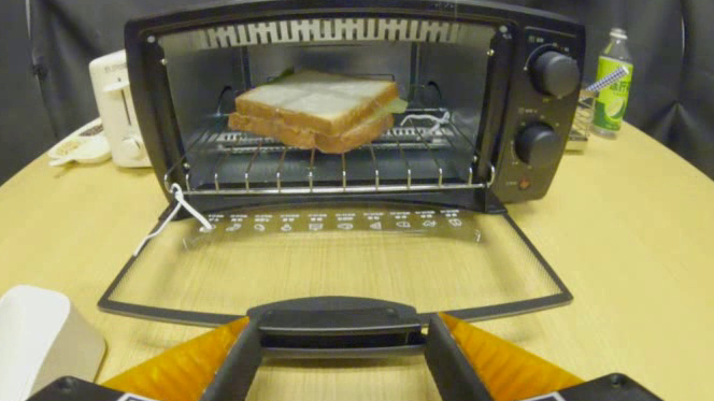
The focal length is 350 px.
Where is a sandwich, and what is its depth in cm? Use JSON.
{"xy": [314, 111], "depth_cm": 23.8}
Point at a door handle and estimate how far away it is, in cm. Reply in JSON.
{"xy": [336, 325], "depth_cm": 14.7}
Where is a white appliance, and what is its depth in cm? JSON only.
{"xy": [118, 111], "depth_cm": 31.0}
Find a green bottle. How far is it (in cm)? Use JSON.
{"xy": [617, 91], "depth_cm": 38.1}
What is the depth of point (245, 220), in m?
0.267
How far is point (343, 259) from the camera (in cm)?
23.0
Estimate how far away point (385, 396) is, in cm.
14.2
